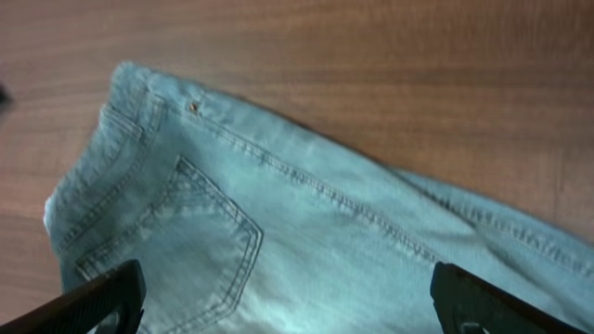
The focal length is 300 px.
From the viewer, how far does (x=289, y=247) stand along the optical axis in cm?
25.6

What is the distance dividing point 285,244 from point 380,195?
0.296ft

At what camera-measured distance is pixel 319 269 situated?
0.812ft

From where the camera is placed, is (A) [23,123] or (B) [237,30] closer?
(B) [237,30]

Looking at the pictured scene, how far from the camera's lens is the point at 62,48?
35.5 centimetres

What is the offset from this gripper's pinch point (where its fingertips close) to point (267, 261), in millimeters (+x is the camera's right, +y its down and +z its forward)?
(-23, 48, 166)

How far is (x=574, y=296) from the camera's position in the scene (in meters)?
0.20

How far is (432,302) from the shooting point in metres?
0.22

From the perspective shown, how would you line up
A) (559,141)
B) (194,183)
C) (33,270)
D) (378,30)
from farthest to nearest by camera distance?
(33,270) → (194,183) → (378,30) → (559,141)

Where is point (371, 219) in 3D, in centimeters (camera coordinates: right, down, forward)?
(6.2, 4.2, 23.9)

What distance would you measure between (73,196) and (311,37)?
288 millimetres

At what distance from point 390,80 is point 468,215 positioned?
4.70 inches

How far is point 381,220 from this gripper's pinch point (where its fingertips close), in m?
0.16

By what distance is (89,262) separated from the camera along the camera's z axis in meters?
0.31

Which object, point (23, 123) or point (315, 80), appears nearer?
point (315, 80)

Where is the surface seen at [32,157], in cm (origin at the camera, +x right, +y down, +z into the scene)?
(-31.3, -1.0, 35.6)

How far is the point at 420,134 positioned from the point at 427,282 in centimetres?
11.2

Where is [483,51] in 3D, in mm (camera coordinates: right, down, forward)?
(142, -86, 225)

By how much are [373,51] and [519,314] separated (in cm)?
22.6

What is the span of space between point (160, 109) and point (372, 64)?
20.5cm

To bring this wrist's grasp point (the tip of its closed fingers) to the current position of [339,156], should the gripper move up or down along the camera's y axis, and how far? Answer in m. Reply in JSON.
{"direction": "up", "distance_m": 0.043}

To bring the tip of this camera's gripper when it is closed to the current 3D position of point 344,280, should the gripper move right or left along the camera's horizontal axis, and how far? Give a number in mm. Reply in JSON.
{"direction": "right", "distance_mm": 41}

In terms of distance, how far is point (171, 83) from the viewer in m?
0.30

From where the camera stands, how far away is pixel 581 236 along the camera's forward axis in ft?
0.65

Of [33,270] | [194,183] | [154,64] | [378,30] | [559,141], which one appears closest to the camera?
[559,141]

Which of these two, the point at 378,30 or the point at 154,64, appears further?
the point at 154,64

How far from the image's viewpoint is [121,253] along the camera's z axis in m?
0.30
